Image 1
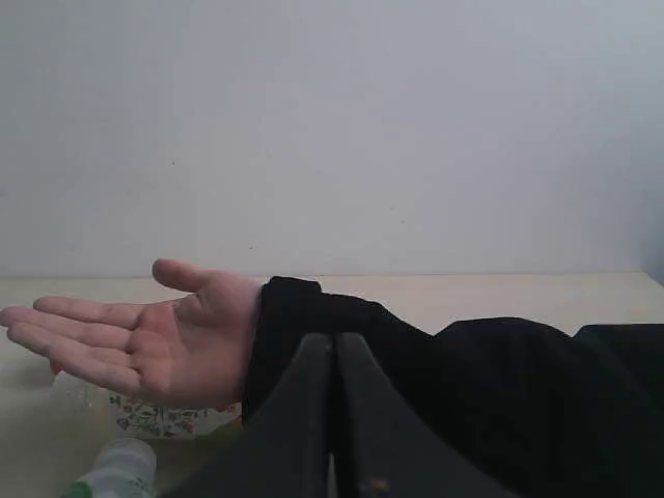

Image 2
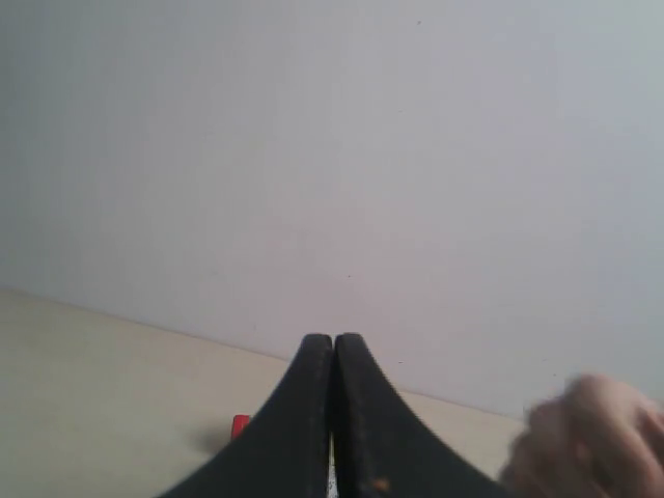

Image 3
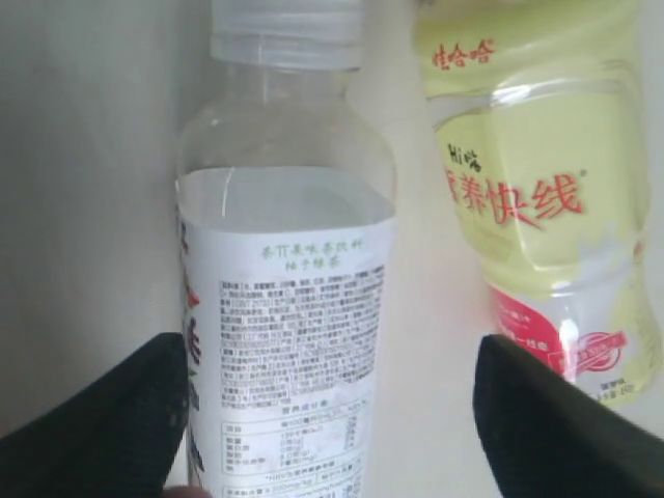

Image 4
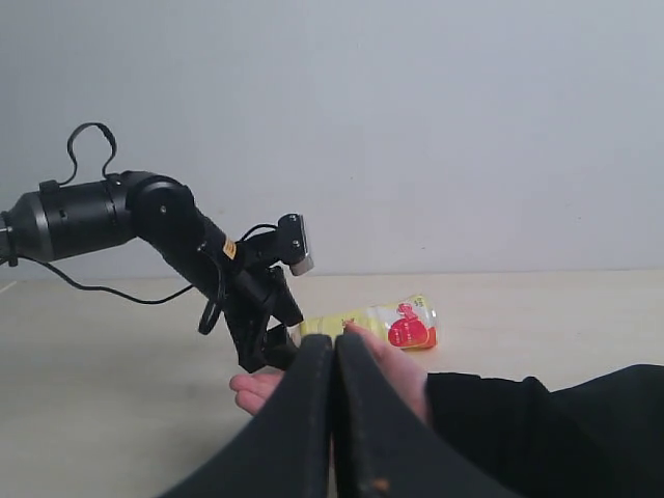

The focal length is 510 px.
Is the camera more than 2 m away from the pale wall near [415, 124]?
No.

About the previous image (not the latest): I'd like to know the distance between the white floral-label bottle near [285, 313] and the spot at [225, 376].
About 0.025 m.

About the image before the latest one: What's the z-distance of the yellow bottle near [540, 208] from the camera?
About 0.158 m.

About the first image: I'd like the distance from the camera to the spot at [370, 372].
About 0.096 m.

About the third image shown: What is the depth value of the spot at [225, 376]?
About 0.140 m.

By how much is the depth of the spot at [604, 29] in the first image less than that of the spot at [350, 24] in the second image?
0.095 m.

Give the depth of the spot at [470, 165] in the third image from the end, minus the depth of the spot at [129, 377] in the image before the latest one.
0.597 m.

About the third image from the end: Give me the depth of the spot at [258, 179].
About 0.801 m.

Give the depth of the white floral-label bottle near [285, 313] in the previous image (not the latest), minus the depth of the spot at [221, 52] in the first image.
-0.491 m.

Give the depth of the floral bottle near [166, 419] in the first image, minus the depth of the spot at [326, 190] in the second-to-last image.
0.276 m.

